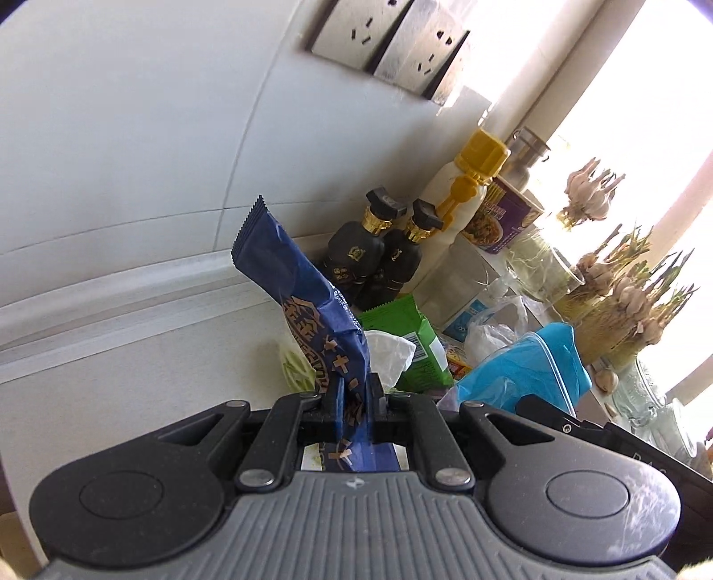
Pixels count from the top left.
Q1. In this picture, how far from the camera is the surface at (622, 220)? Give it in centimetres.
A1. about 30.8 centimetres

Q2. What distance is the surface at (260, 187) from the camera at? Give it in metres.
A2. about 0.229 metres

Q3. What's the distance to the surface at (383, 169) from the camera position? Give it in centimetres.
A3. about 30.5 centimetres

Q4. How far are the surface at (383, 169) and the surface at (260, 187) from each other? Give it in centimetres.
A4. about 13.2 centimetres

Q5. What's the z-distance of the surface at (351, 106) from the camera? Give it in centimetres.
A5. about 21.7 centimetres

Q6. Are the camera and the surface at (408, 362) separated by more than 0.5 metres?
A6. nope

